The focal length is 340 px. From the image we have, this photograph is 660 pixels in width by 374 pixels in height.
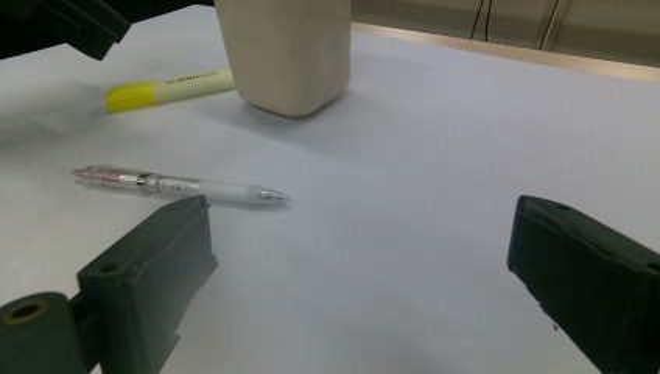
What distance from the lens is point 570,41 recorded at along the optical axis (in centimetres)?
121.2

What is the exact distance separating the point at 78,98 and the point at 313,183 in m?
0.271

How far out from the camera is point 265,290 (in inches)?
6.11

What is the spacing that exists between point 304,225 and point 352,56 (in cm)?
24.6

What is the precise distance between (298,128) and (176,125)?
0.332ft

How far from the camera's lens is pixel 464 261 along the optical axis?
16.1 centimetres

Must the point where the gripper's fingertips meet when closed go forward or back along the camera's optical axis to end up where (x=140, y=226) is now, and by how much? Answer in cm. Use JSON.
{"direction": "back", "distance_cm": 3.9}

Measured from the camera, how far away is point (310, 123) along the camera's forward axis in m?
0.264

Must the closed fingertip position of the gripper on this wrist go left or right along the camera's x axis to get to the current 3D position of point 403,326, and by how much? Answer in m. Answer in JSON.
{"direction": "right", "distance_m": 0.022}

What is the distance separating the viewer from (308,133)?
0.834ft

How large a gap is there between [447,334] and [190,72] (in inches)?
13.58

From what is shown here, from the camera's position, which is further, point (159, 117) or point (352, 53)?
point (352, 53)

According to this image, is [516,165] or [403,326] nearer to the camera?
[403,326]

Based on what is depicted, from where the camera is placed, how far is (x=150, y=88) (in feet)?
0.987

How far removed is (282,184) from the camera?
0.693 feet

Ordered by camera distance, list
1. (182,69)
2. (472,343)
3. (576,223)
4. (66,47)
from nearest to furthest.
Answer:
(576,223), (472,343), (182,69), (66,47)

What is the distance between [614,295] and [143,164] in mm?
254

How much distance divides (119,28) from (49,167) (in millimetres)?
139

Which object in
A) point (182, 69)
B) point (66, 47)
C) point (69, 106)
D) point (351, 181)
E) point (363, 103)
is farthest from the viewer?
point (66, 47)

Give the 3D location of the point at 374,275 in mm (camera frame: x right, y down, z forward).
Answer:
(21, 42, 159)

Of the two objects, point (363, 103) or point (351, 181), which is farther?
point (363, 103)

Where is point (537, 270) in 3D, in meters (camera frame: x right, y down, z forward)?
(0.052, 0.021, 0.084)

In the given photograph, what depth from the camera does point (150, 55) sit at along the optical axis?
406mm

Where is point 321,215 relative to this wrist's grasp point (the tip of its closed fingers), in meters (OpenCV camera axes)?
(-0.013, 0.010, 0.077)

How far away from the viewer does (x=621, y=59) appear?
1167mm

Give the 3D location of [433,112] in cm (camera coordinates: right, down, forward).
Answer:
(8.2, -5.8, 26.8)

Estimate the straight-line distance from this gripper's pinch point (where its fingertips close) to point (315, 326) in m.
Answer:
0.061
